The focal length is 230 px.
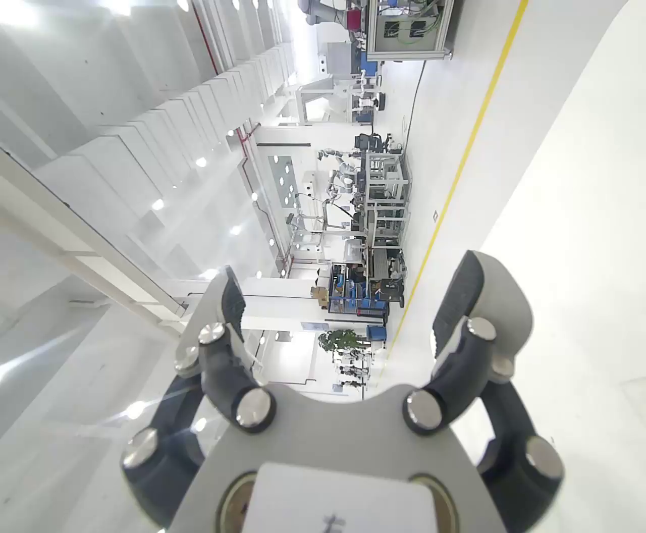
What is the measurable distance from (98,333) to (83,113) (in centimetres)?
360.9

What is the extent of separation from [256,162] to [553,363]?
7.183 m

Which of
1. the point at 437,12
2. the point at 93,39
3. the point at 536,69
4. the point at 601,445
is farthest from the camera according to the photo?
the point at 93,39

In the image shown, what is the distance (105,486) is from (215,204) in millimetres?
5227

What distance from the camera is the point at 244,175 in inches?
240.34

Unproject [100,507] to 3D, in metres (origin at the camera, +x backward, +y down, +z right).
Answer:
(-3.375, 3.980, -3.732)

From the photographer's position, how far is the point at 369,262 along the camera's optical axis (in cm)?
456.8

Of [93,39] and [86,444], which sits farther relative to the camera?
[86,444]

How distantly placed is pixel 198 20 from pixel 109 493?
781.7 cm

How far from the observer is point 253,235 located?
6.982 metres

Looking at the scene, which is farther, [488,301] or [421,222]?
[421,222]

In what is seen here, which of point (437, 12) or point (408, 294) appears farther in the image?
point (408, 294)

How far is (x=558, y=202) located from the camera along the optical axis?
359mm

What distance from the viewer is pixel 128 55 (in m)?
2.965

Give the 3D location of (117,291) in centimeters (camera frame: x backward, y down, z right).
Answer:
(-398.5, 74.7, -397.0)

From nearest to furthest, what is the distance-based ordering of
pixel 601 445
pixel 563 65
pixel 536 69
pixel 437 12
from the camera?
pixel 601 445
pixel 563 65
pixel 536 69
pixel 437 12

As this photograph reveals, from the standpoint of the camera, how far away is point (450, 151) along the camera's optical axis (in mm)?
2459

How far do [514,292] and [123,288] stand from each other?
5486 millimetres

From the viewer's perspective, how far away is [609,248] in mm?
284

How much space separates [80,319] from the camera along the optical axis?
13.421ft

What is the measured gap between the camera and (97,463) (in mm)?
3512

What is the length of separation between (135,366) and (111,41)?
5.318 m

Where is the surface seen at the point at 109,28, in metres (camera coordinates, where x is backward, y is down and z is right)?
(-2.698, -2.686, -2.830)
